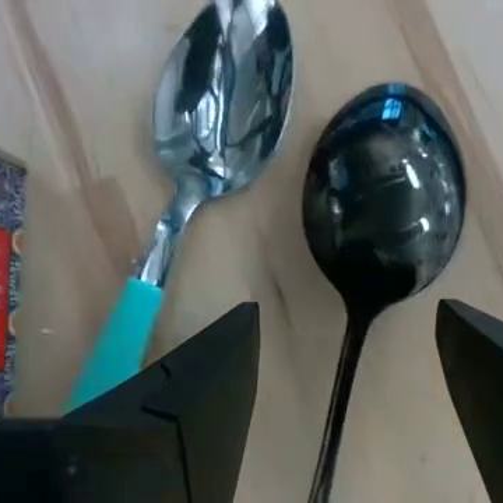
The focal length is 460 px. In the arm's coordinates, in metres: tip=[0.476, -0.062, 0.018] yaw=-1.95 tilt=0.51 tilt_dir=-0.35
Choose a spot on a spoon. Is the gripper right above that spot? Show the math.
Spoon: at (383, 201)
Where the gripper would land: (357, 326)
Error right in the picture ≈ 0.006 m
Error up in the picture ≈ 0.030 m
Picture right, in the arm's axes = (cos(yaw), sin(yaw)) = (cos(-1.95), sin(-1.95)) = (-0.370, -0.929)
Picture up, in the arm's axes = (-sin(yaw), cos(yaw)) = (0.929, -0.370)
Move = error right · picture right + error up · picture up = 0.006 · (-0.370, -0.929) + 0.030 · (0.929, -0.370) = (0.026, -0.017) m
New position = tip + move = (0.476, -0.062) + (0.026, -0.017) = (0.502, -0.079) m
Distance to move = √(0.026² + (-0.017)²) = 0.031 m
Lined up (within 0.02 m)? 0.031 ≥ 0.02, so no
